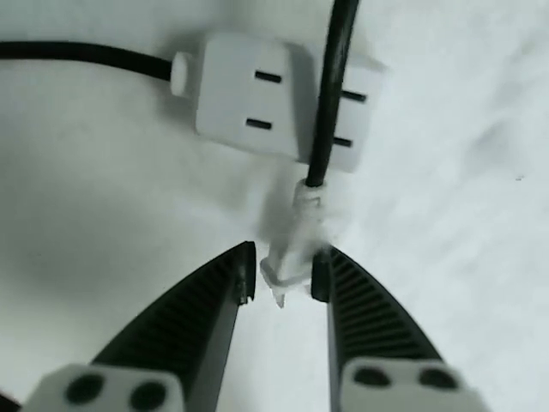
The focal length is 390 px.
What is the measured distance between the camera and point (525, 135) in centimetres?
12.3

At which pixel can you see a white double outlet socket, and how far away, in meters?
(249,93), 0.100 meters

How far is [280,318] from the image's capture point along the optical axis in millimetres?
151

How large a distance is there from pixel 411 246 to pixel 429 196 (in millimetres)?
20

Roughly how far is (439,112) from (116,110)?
10.0cm

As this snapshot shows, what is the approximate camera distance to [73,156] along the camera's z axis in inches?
4.94

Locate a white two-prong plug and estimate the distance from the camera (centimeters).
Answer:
[290, 257], 12.1 centimeters

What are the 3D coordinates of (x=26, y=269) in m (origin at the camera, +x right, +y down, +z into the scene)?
(-0.094, 0.023, 0.142)

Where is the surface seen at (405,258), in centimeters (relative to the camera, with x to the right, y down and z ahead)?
(4.5, 1.9, 14.1)

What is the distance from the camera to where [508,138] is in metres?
0.124

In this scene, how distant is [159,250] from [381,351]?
0.086m

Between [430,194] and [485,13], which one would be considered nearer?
[485,13]

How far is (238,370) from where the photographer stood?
0.530ft

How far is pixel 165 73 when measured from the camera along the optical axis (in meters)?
0.110

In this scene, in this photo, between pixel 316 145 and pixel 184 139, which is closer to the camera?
pixel 316 145

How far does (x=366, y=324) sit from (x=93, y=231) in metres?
0.098

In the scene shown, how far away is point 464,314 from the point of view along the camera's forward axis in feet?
0.496

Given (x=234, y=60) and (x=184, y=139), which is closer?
(x=234, y=60)

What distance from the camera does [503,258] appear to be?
141 mm
